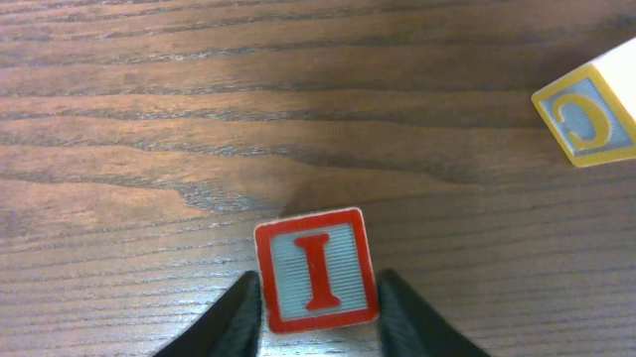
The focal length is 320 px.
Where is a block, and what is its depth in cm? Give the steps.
Location: (312, 247)
Edge pixels: (307, 216), (325, 327)
Size in the image = √((325 - 307)² + (327 - 216)²) = 112 px
True size ≈ 3.0 cm
Distance = focal length · true size / size in the image = 320 · 3.0 / 112 = 8.6 cm
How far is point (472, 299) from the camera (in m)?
0.11
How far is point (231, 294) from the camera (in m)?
0.08
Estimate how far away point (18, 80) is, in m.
0.13
